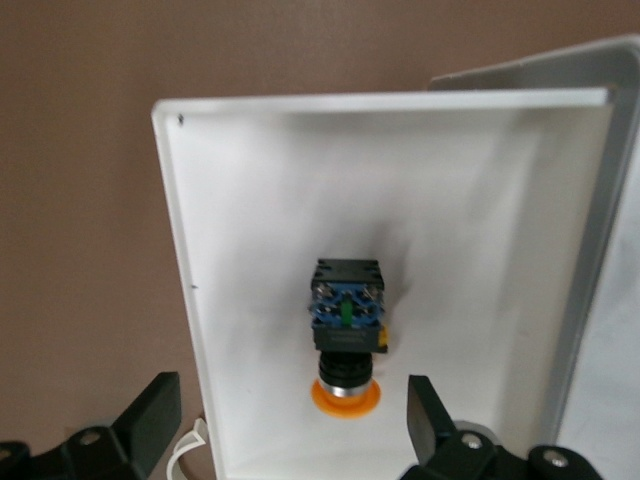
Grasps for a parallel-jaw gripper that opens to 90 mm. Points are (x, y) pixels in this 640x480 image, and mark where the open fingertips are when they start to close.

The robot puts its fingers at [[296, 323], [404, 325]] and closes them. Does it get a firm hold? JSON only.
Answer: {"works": true}

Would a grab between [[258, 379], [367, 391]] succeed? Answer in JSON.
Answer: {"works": false, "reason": "slips"}

